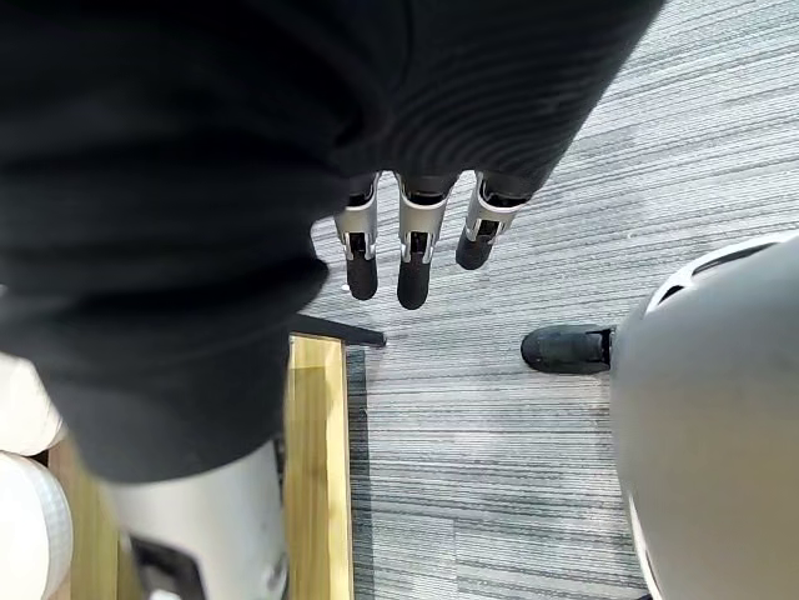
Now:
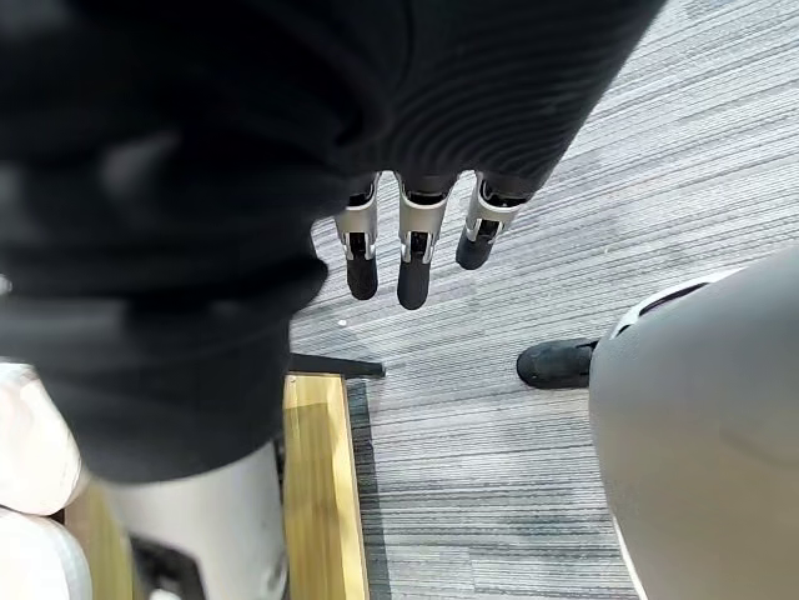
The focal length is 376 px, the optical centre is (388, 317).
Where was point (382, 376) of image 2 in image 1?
[383, 346]
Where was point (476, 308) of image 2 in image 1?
[486, 284]
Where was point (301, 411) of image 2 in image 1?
[298, 373]
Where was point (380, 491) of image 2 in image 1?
[370, 459]
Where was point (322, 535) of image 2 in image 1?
[310, 496]
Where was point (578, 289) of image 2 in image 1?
[594, 273]
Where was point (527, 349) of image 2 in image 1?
[534, 331]
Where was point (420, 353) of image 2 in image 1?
[423, 325]
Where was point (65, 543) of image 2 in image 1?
[46, 485]
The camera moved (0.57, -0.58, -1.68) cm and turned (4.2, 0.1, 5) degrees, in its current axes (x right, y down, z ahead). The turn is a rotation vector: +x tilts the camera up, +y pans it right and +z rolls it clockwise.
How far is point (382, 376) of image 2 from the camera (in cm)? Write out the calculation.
In image 1: (383, 346)
Lens distortion: small
Corrected for the turn = (383, 346) rotated by (-4.2, -0.1, -5) degrees = (386, 374)
Shift in x = 386 - 382 = 4 px, too small to triangulate
Depth: about 64.6 cm
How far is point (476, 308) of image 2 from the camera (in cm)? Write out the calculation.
In image 1: (486, 284)
Lens distortion: small
Corrected for the turn = (486, 284) rotated by (-4.2, -0.1, -5) degrees = (483, 303)
Shift in x = 483 - 476 = 7 px, too small to triangulate
Depth: about 59.6 cm
